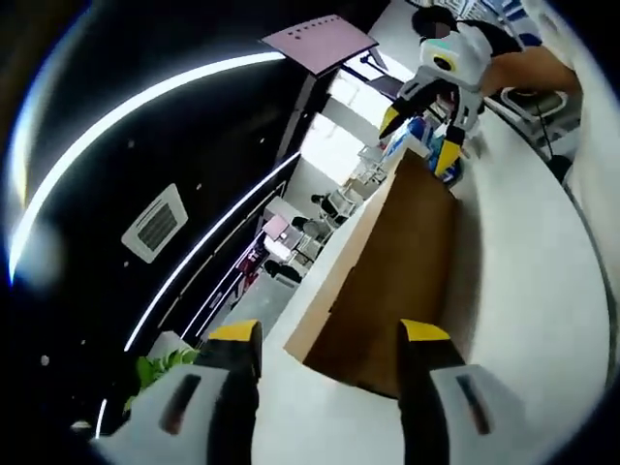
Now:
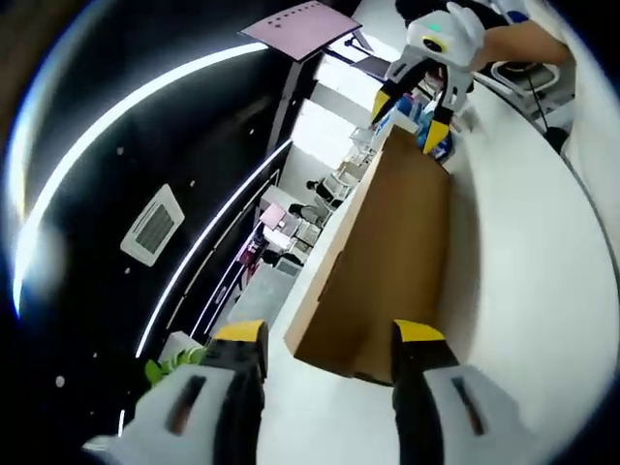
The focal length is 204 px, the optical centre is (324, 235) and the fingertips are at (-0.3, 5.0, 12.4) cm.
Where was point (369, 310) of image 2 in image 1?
[373, 323]
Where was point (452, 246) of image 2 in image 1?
[456, 267]
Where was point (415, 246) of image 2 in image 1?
[420, 265]
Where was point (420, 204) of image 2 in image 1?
[428, 227]
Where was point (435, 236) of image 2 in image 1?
[440, 257]
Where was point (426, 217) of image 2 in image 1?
[432, 239]
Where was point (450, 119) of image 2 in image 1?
[462, 141]
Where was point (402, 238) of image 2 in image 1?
[409, 257]
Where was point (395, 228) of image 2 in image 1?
[403, 247]
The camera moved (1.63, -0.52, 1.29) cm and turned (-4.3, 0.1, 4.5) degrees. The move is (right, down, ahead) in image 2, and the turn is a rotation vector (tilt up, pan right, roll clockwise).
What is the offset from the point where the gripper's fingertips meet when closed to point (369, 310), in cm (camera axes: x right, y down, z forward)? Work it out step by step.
Match in image 1: (373, 323)
Lens distortion: too large to triangulate
Depth ≈ 13.2 cm
Right of the camera ≈ 3.1 cm
Down from the camera ≈ 5.2 cm
Offset = (right, down, depth) - fingertips = (3.1, 5.2, 13.2) - (-0.3, 5.0, 12.4) = (3.4, 0.2, 0.8) cm
Would the fingertips close on that exact spot? maybe
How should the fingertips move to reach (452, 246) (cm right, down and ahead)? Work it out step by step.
Match in image 1: (456, 267)
Lens distortion: too large to triangulate
Depth ≈ 19.1 cm
Right of the camera ≈ 14.0 cm
Down from the camera ≈ 1.2 cm
Offset = (right, down, depth) - fingertips = (14.0, 1.2, 19.1) - (-0.3, 5.0, 12.4) = (14.3, -3.8, 6.7) cm
Would the fingertips close on that exact spot? no
